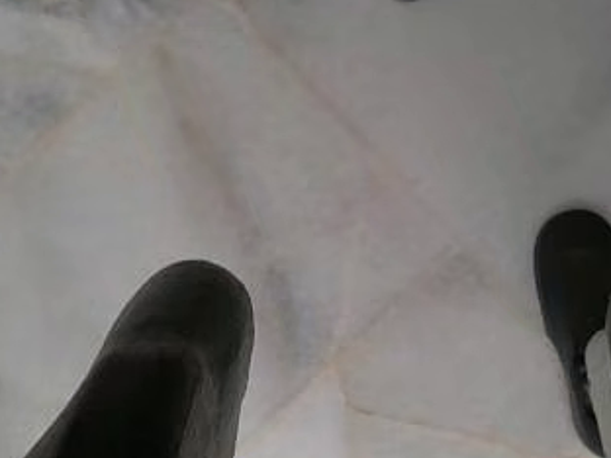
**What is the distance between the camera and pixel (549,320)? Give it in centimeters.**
57.5

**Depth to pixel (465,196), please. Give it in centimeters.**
60.6

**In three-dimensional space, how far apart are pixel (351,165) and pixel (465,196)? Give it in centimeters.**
9.1

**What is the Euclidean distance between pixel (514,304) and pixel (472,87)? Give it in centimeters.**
16.9

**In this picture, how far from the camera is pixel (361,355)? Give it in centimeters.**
62.8

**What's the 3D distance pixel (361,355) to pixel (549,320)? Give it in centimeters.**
14.9

